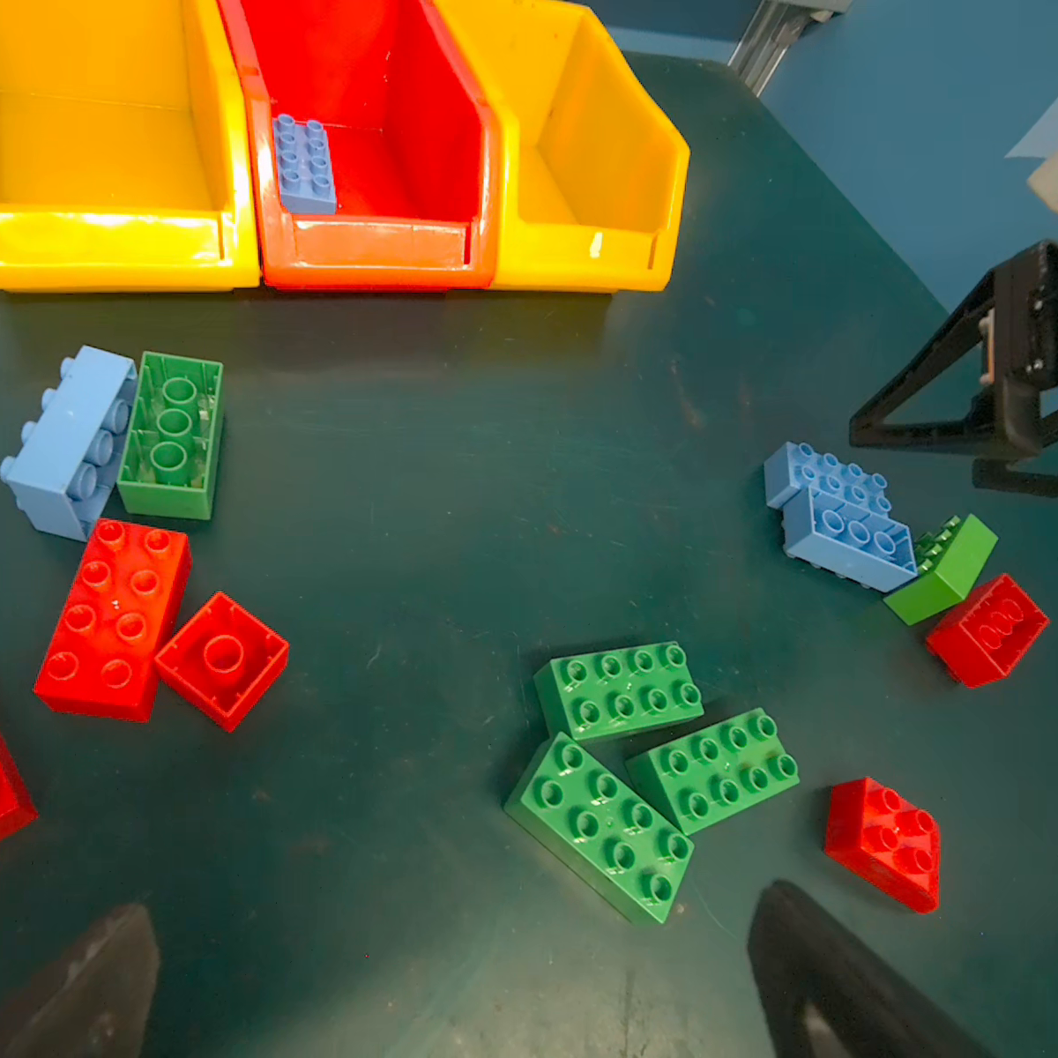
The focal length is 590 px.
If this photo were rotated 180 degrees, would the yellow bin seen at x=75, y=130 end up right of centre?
yes

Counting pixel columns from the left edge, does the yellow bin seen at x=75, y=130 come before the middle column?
yes

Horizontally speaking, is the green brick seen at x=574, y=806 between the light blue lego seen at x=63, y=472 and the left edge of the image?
no

